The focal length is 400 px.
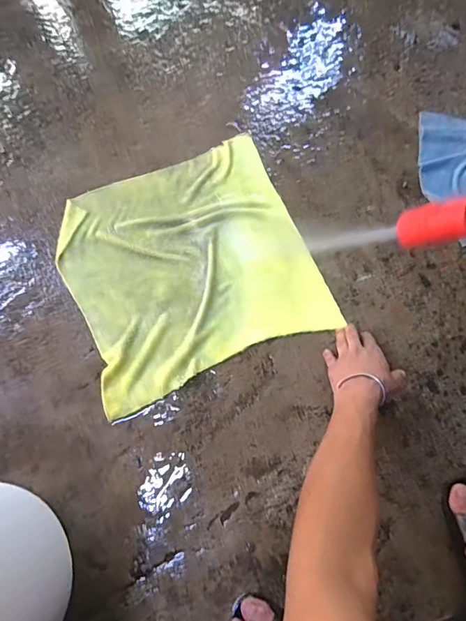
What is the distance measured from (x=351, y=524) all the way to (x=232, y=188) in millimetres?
556

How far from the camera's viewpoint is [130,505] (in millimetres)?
576

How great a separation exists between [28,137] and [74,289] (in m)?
0.326

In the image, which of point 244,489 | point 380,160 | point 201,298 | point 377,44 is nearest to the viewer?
point 244,489

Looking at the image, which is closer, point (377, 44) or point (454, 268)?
point (454, 268)

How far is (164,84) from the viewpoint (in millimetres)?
783

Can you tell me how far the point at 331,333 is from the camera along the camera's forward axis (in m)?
0.637

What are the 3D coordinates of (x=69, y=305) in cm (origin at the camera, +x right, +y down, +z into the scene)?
(-26.6, -0.9, 65.7)

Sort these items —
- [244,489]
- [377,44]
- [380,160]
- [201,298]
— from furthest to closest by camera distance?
[377,44] > [380,160] > [201,298] > [244,489]

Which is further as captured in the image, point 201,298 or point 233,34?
point 233,34

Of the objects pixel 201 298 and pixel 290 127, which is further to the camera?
pixel 290 127

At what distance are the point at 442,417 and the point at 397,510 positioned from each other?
15.1 centimetres

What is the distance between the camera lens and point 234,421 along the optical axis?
60.5cm

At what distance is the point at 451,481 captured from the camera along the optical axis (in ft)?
1.903

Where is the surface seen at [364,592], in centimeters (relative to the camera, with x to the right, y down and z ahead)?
(9.3, 20.0, 28.6)

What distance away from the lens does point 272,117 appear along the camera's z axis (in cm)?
75.8

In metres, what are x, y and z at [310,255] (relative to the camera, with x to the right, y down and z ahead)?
(0.130, -0.094, 0.680)

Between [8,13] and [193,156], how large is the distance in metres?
0.521

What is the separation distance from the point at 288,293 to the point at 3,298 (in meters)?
0.467

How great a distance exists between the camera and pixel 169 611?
0.540 meters

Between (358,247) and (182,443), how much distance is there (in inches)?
16.85

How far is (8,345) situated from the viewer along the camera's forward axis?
64.3 centimetres

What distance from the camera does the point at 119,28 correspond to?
0.827 m
